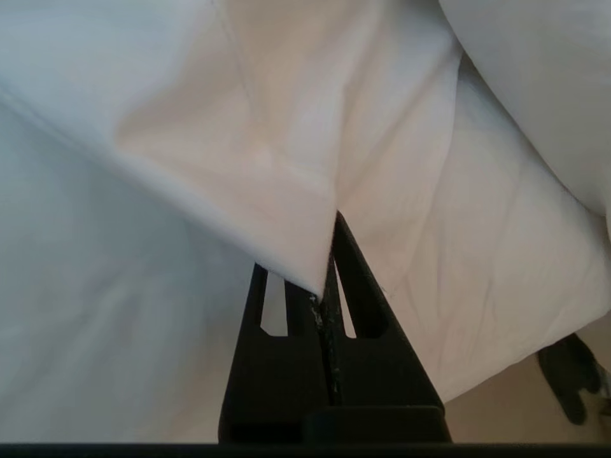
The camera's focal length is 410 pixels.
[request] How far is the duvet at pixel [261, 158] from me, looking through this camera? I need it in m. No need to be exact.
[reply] 0.14 m.
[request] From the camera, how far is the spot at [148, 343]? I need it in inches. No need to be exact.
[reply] 5 in.
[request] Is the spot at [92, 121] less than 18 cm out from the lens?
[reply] Yes.
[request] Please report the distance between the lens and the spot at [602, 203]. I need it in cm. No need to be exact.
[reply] 25 cm.
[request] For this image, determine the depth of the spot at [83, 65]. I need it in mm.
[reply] 111 mm.
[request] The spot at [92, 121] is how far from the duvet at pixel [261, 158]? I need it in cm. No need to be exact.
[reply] 5 cm.
